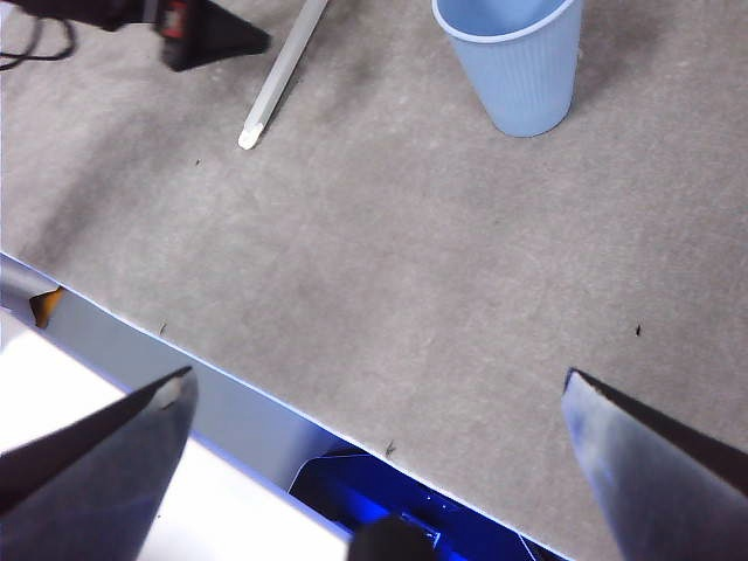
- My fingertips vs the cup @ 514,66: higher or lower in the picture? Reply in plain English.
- The fingertips are lower in the picture.
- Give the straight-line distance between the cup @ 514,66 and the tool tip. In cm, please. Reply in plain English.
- The cup @ 514,66 sits 22.7 cm from the gripper's fingertips.
